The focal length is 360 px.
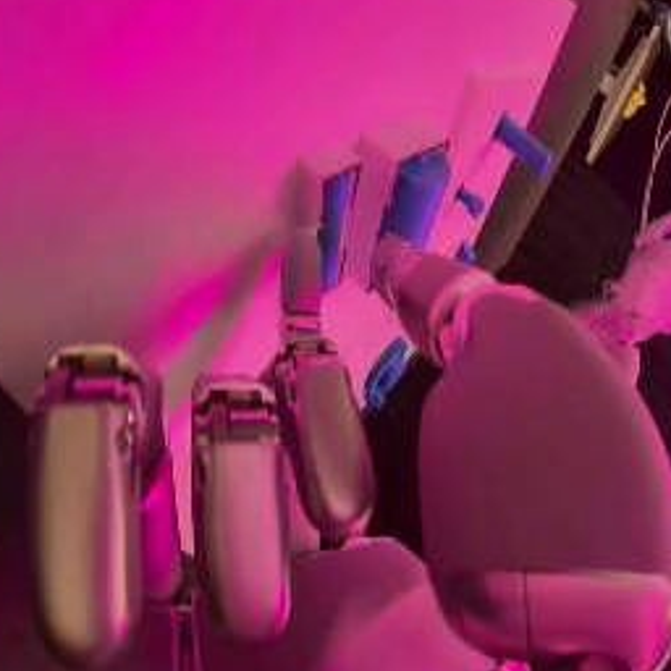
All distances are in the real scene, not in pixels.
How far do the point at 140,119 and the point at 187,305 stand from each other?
5.9cm

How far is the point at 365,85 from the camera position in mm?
121

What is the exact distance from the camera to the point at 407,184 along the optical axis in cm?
13.5

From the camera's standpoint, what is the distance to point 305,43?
0.308 ft

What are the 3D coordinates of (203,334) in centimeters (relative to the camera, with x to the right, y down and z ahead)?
(-5.3, 0.0, 13.7)

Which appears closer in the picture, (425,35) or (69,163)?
(69,163)

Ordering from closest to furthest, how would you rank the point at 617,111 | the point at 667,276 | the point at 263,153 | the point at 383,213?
the point at 263,153, the point at 383,213, the point at 667,276, the point at 617,111

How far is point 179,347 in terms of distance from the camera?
130 mm

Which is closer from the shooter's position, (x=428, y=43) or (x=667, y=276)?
(x=428, y=43)

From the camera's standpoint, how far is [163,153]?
0.084 meters

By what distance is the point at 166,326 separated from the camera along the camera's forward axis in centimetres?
11.9

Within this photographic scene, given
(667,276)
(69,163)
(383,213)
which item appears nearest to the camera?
(69,163)

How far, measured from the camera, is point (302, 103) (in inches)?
4.24

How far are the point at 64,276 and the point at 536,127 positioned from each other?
1.341ft

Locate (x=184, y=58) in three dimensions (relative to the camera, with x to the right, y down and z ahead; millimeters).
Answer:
(-38, -54, 73)

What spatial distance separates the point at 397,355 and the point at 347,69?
27.1 centimetres

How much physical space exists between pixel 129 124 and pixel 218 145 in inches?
1.10

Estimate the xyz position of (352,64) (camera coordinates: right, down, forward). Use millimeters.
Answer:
(5, -77, 111)

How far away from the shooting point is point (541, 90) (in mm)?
257

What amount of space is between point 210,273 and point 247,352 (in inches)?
2.05

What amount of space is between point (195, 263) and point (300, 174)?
0.149ft

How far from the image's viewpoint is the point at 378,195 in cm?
14.0

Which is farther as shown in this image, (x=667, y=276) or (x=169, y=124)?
(x=667, y=276)
